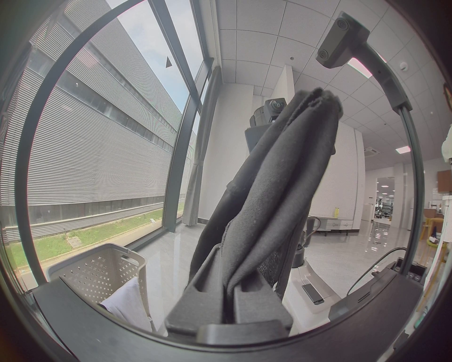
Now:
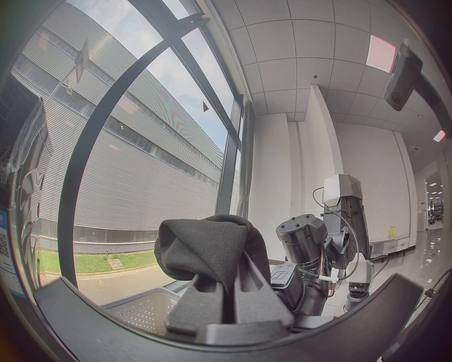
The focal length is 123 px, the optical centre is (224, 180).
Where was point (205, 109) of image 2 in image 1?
[168, 65]
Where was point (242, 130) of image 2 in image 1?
[205, 93]
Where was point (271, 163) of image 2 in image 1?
[230, 132]
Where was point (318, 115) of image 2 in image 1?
[284, 94]
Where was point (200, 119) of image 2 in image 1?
[162, 76]
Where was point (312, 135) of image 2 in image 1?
hidden
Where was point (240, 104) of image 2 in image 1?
[208, 67]
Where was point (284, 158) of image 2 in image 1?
[244, 129]
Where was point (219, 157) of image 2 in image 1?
[177, 118]
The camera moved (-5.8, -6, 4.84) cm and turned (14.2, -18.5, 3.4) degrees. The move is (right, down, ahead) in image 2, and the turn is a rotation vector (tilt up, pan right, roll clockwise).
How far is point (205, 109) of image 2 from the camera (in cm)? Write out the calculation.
In image 1: (168, 65)
Lens distortion: too large to triangulate
Estimated depth ≈ 126.0 cm
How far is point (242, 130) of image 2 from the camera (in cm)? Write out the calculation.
In image 1: (205, 93)
Lens distortion: too large to triangulate
Estimated depth ≈ 198.0 cm
